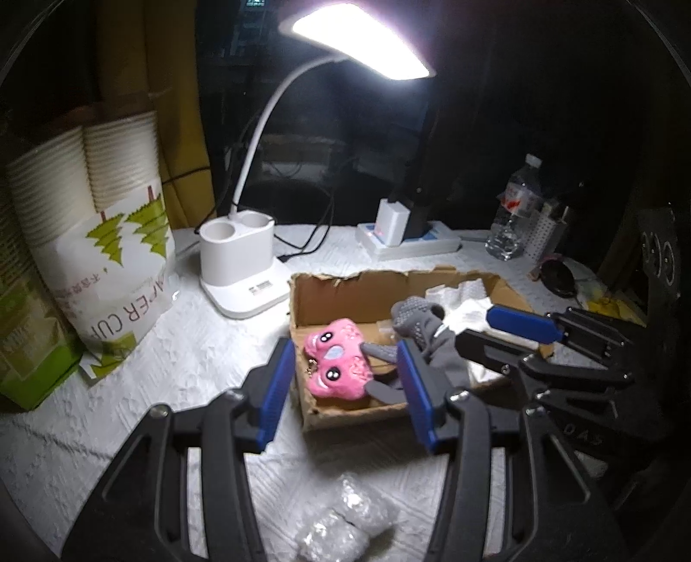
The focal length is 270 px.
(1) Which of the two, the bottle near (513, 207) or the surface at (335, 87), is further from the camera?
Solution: Farther: the bottle near (513, 207)
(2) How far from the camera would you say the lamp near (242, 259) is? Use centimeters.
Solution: 27.9 cm from the camera.
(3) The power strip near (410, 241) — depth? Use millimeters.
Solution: The depth is 412 mm.
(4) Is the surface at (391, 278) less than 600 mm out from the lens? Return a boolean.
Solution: True
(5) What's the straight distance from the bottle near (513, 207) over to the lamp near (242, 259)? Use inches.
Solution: That's roughly 18.6 in.
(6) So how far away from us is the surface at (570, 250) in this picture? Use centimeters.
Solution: Maybe 54.5 cm.
